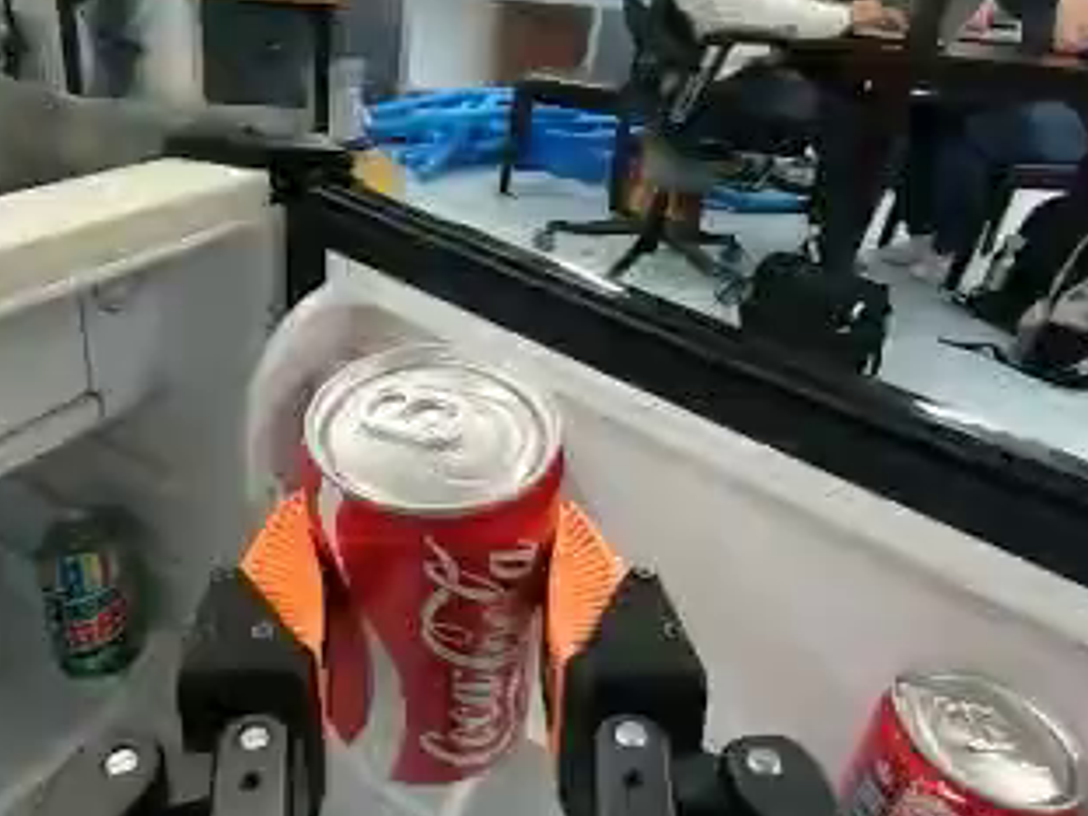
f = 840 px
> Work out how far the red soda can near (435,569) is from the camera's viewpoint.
approximately 16.9 cm
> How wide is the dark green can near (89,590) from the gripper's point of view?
approximately 7.4 cm
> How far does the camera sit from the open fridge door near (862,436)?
approximately 29.1 cm
